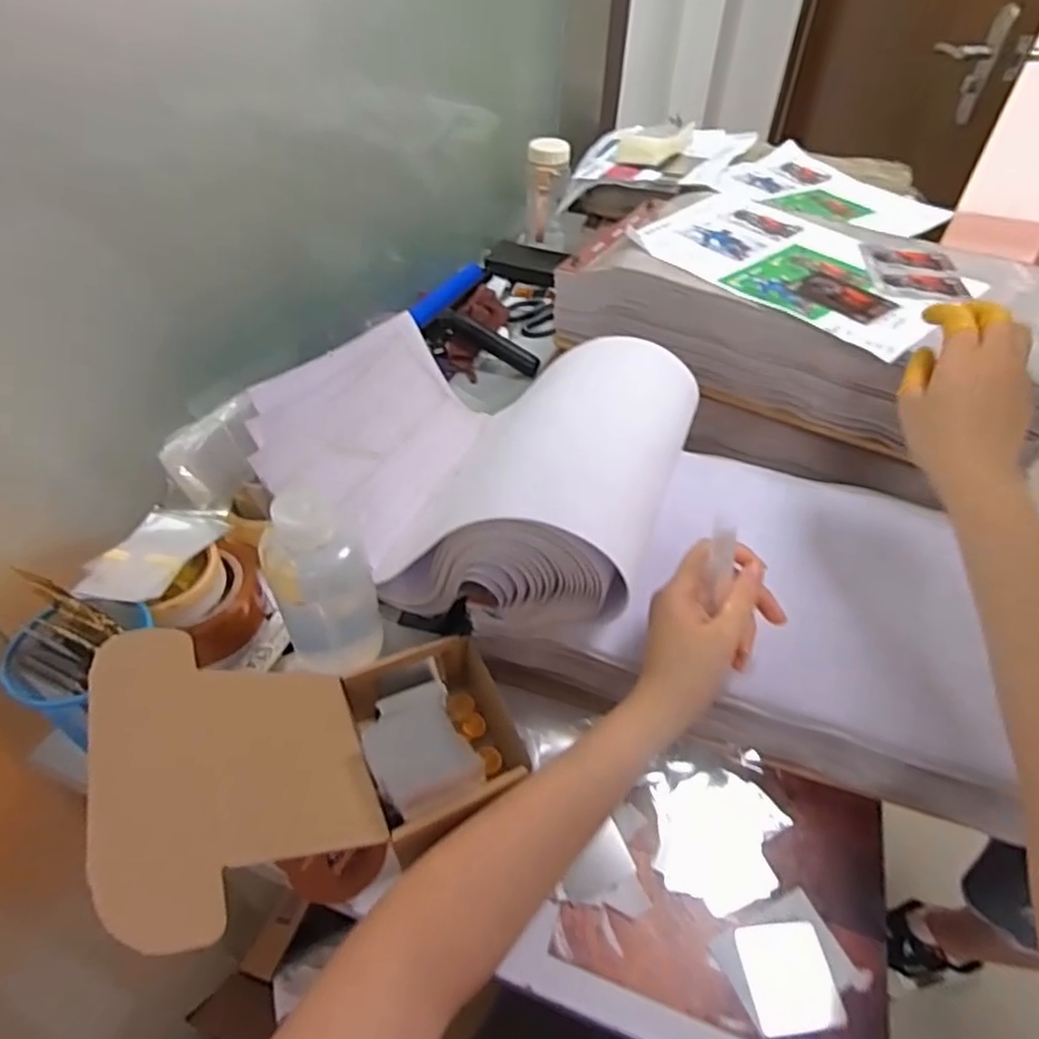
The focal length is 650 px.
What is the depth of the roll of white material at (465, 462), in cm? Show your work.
Edge pixels: (245, 423), (693, 420)
Physical span ≈ 41.5 cm
Span in the image = √((693 − 245)² + (423 − 420)²) = 448 px
Depth = focal length × physical span ÷ span in the image = 650 × 41.5 ÷ 448 = 60.2 cm
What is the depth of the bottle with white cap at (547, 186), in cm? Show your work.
Edge pixels: (550, 137), (546, 247)
Physical span ≈ 18.3 cm
Span in the image = √((550 − 546)² + (247 − 137)²) = 110 px
Depth = focal length × physical span ÷ span in the image = 650 × 18.3 ÷ 110 = 108.1 cm
